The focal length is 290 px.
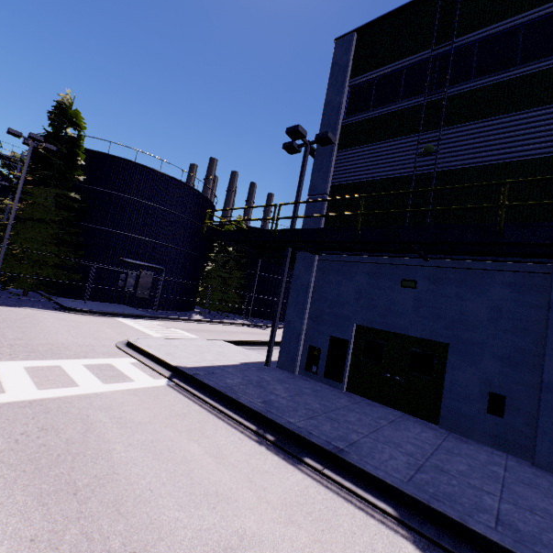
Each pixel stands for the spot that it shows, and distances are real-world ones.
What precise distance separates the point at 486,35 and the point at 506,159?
452 centimetres

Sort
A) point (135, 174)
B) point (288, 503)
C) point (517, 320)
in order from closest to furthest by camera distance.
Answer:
1. point (288, 503)
2. point (517, 320)
3. point (135, 174)

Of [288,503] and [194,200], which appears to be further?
[194,200]

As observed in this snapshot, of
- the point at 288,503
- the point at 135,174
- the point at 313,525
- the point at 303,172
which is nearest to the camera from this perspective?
the point at 313,525

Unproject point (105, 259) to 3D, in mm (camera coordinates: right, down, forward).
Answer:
(-14129, -1367, 23917)

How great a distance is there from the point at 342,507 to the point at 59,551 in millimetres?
3741

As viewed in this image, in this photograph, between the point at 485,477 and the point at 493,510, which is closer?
the point at 493,510

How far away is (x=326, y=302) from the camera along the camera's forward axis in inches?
454

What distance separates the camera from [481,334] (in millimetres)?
8293

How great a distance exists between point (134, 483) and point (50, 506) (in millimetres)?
992

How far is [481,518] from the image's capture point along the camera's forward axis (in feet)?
15.2

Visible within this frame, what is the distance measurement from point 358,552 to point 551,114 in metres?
11.2

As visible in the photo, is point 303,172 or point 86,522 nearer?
point 86,522

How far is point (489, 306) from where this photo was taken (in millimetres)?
8280

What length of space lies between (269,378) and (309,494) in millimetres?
5582

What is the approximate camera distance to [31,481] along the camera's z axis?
3.92m

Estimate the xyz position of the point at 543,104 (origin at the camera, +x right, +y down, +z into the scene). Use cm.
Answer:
(750, -486, 832)

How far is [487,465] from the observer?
6615 millimetres

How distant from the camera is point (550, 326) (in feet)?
23.9

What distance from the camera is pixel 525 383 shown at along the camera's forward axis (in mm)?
7541

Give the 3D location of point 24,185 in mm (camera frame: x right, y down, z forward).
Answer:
(-16909, -6087, 19336)

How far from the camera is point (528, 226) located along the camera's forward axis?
18.6 feet

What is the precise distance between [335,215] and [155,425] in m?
6.74
